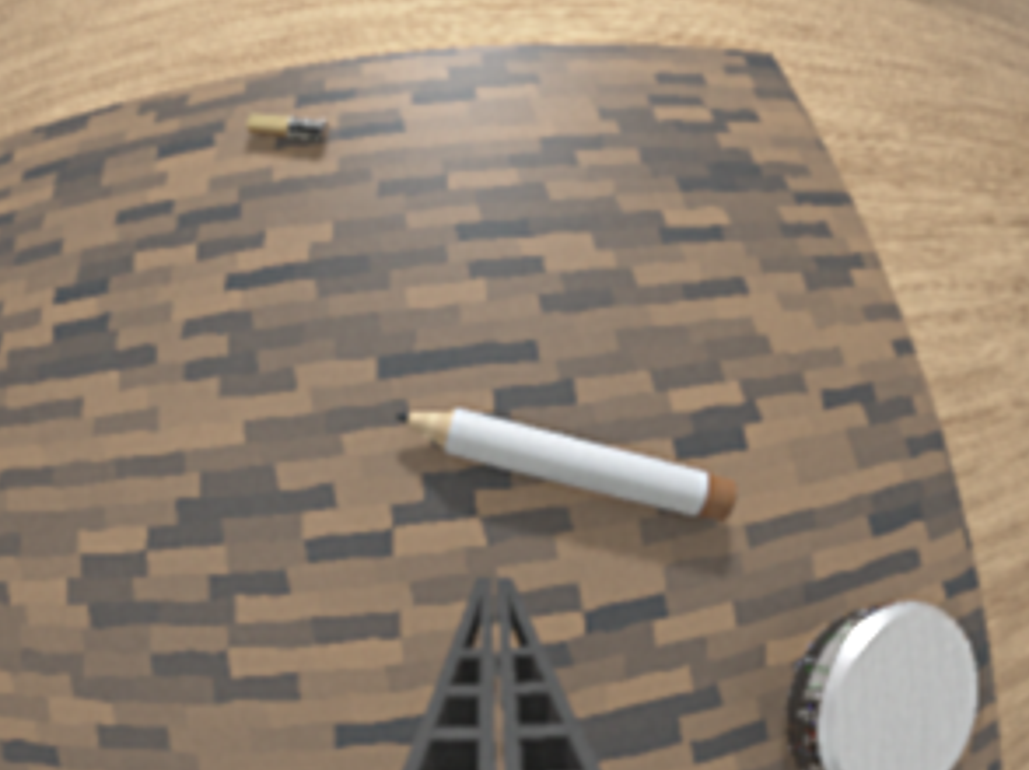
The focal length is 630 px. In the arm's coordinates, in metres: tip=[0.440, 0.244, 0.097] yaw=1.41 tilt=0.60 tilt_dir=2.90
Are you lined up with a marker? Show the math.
Marker: at (575, 463)
Spot straight below the gripper: (476, 601)
Error right in the image ≈ 0.038 m
Error up in the image ≈ 0.049 m
Image right, in the arm's axes = (cos(yaw), sin(yaw)) = (cos(1.41), sin(1.41)) = (0.160, 0.987)
Image up, in the arm's axes = (-sin(yaw), cos(yaw)) = (-0.987, 0.160)
Move = error right * image right + error up * image up = 0.038 * (0.160, 0.987) + 0.049 * (-0.987, 0.160) = (-0.042, 0.045) m
Goal = tip + move = (0.440, 0.244) + (-0.042, 0.045) = (0.398, 0.289) m
Length of the move = sqrt((-0.042)^2 + 0.045^2) = 0.062 m
Lined up (within 0.02 m)? 0.062 >= 0.02, so no
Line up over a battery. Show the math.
Battery: at (288, 127)
Spot straight below the gripper: (476, 601)
Error right in the image ≈ -0.091 m
Error up in the image ≈ 0.224 m
Image right, in the arm's axes = (cos(yaw), sin(yaw)) = (cos(1.41), sin(1.41)) = (0.160, 0.987)
Image up, in the arm's axes = (-sin(yaw), cos(yaw)) = (-0.987, 0.160)
Move = error right * image right + error up * image up = -0.091 * (0.160, 0.987) + 0.224 * (-0.987, 0.160) = (-0.236, -0.054) m
Goal = tip + move = (0.440, 0.244) + (-0.236, -0.054) = (0.204, 0.190) m
Length of the move = sqrt((-0.236)^2 + (-0.054)^2) = 0.242 m
Lined up to begin with (within 0.02 m)? 0.242 >= 0.02, so no
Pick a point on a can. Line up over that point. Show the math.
Can: at (880, 705)
Spot straight below the gripper: (476, 601)
Error right in the image ≈ 0.148 m
Error up in the image ≈ -0.056 m
Image right, in the arm's axes = (cos(yaw), sin(yaw)) = (cos(1.41), sin(1.41)) = (0.160, 0.987)
Image up, in the arm's axes = (-sin(yaw), cos(yaw)) = (-0.987, 0.160)
Move = error right * image right + error up * image up = 0.148 * (0.160, 0.987) + (-0.056) * (-0.987, 0.160) = (0.079, 0.137) m
Goal = tip + move = (0.440, 0.244) + (0.079, 0.137) = (0.519, 0.381) m
Length of the move = sqrt(0.079^2 + 0.137^2) = 0.158 m
Lined up to begin with (within 0.02 m)? 0.158 >= 0.02, so no
